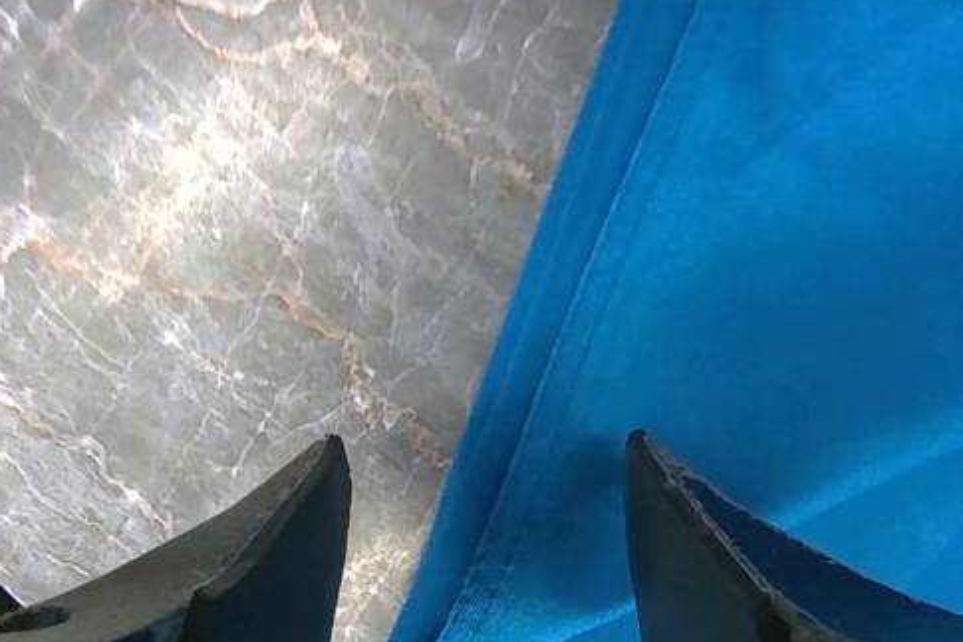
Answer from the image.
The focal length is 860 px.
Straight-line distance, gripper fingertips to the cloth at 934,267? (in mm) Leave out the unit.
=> 89
